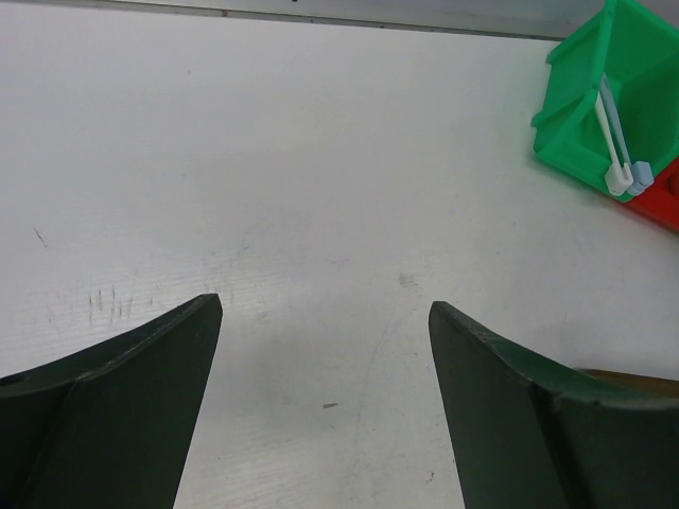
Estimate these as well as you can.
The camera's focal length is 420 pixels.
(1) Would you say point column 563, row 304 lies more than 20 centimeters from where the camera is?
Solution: yes
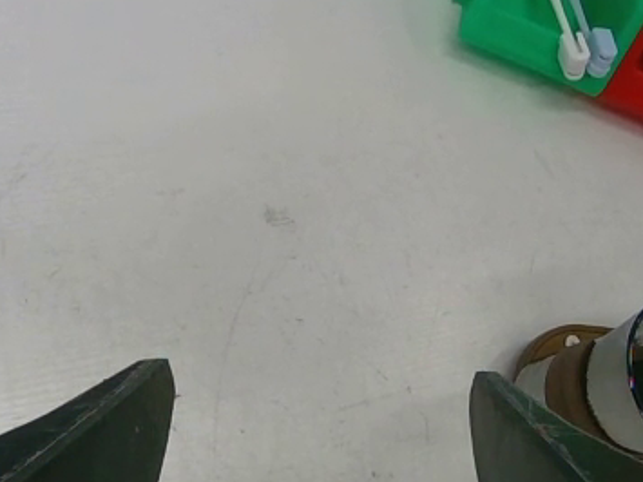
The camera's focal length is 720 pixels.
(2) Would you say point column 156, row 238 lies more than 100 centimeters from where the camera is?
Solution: no
